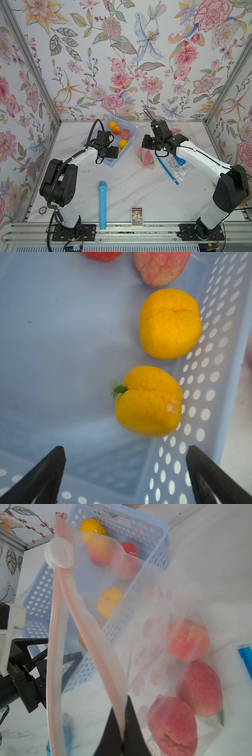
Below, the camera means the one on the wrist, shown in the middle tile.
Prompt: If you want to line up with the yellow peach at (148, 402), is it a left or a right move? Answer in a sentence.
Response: From the hand's current position, the yellow peach at (148, 402) is to the right.

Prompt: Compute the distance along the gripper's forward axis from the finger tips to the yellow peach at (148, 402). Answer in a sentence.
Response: The forward offset of the yellow peach at (148, 402) from the gripper's fingertips along the gripper's axis is 1.0 in.

